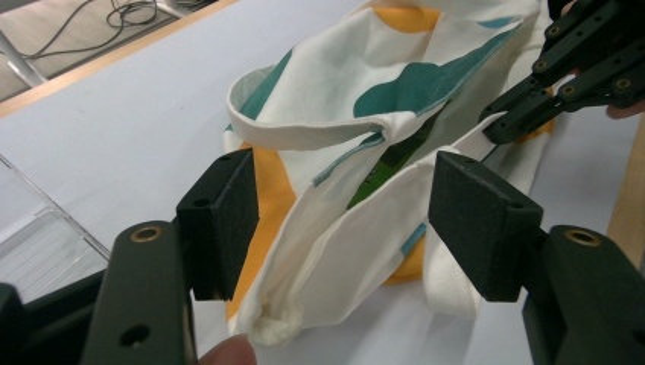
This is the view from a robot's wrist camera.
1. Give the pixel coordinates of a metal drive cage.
This photo doesn't show any metal drive cage.
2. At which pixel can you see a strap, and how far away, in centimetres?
(320, 130), 17 centimeters
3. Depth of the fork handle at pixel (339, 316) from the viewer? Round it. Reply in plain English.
I can't see the fork handle here.
